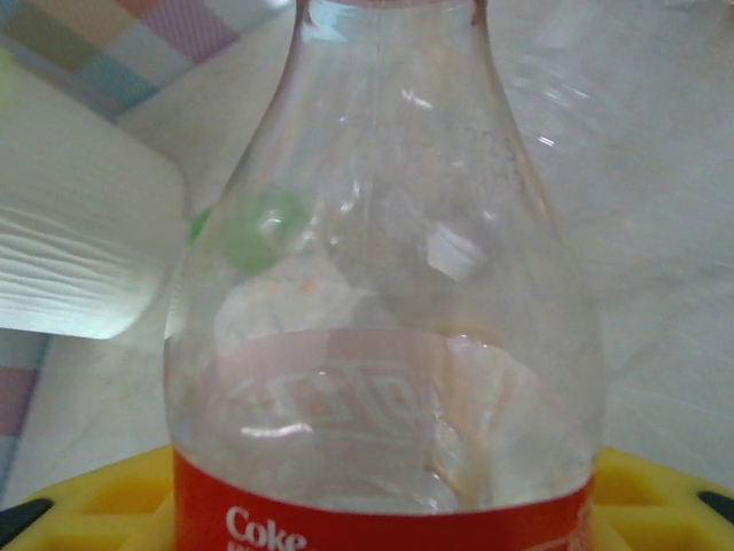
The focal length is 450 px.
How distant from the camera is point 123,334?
47.2cm

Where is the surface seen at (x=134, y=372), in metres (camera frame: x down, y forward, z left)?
(0.093, 0.437, 0.221)

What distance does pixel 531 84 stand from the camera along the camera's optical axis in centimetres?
26.9

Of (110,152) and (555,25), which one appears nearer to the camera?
(555,25)

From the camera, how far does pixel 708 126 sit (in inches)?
8.11

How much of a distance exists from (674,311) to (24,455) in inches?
26.02

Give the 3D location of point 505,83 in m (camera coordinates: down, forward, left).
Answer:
(-0.121, 0.280, -0.090)

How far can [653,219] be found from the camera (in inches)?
8.18

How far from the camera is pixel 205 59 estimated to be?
0.563 meters

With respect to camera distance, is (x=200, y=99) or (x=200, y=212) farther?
(x=200, y=99)

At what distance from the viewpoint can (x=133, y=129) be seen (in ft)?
2.086

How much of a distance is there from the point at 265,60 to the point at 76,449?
44.9 cm

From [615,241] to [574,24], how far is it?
0.141 m

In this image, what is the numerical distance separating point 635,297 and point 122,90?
27.25 inches

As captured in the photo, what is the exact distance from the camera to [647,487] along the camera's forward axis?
0.205 ft

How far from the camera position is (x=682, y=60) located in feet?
0.726

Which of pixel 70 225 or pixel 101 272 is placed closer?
pixel 70 225
